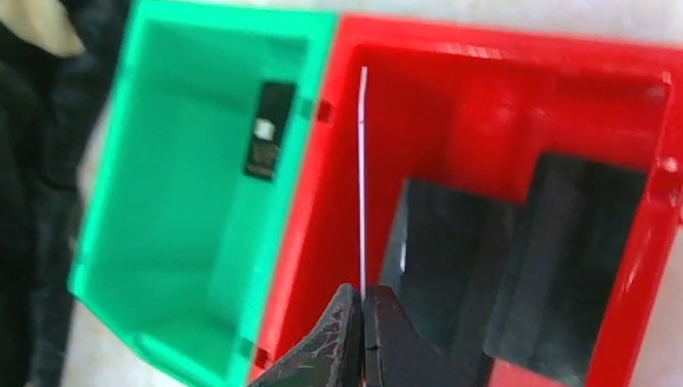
Input: How much larger is the depth of the surface at [135, 35] than that of the surface at [543, 167]? (in millimetres) Leave out the unit.
Output: 46
Input: In this picture, how far from the camera is the surface at [507, 106]? (in millimetres) Leave out the unit.
Output: 250
Input: Which is farther from the spot the photo was taken from, the surface at [477, 294] or the surface at [606, 100]?
Output: surface at [477, 294]
Input: Let me know the depth of the surface at [485, 247]. (in millimetres) Leave out the unit.
Output: 240
